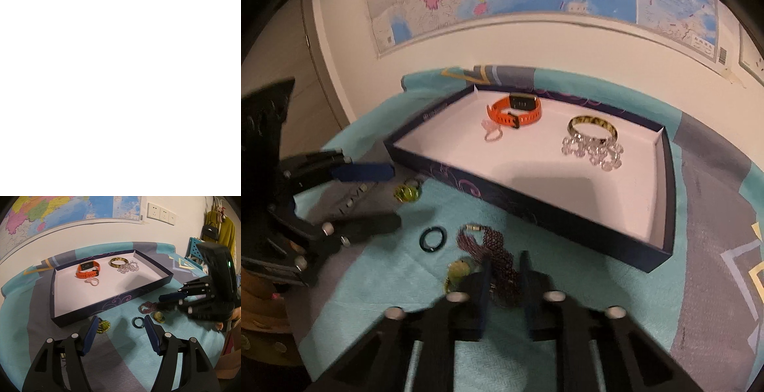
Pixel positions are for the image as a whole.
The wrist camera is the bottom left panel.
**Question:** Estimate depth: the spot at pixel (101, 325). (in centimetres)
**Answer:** approx. 14.0 cm

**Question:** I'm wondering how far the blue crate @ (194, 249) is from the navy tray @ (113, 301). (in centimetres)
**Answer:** approx. 92.5 cm

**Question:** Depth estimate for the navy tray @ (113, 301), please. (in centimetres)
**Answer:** approx. 16.0 cm

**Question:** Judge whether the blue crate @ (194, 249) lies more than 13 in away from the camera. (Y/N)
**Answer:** Y

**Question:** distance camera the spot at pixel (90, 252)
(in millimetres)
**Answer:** approx. 316 mm

